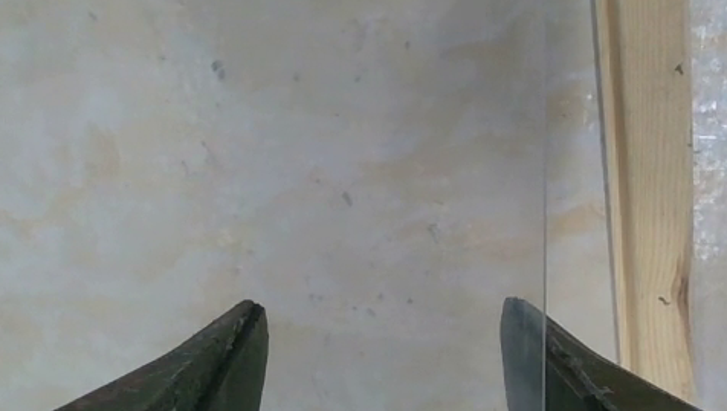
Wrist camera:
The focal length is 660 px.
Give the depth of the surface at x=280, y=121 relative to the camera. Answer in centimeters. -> 21 centimeters.
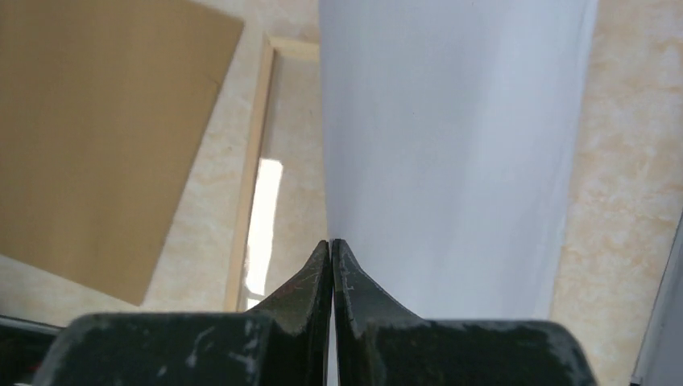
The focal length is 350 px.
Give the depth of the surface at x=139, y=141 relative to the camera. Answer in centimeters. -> 47 centimeters.
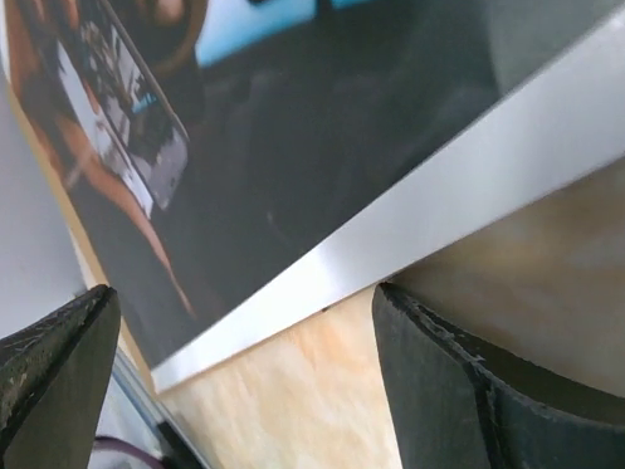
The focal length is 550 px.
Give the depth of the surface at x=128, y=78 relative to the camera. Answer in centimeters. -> 24 centimeters.
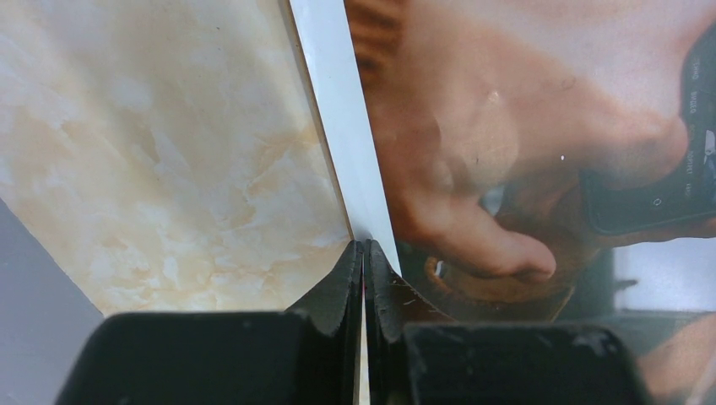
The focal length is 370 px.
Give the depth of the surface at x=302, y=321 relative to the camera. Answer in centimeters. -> 3 centimeters.
